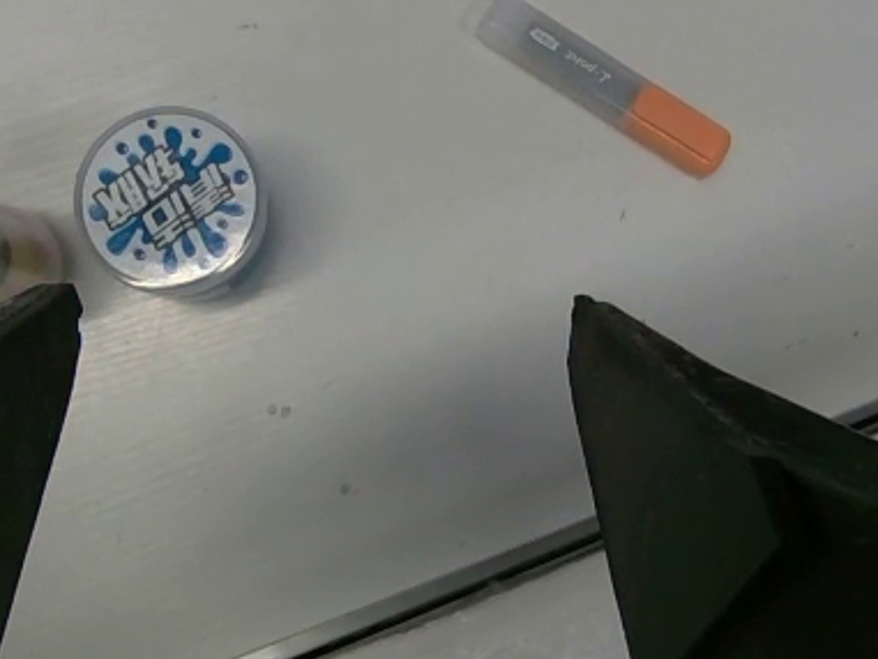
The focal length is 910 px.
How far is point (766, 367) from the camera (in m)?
0.38
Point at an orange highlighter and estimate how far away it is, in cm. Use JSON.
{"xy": [517, 31], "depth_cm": 37.8}
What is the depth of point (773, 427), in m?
0.09
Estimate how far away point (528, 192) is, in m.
0.38
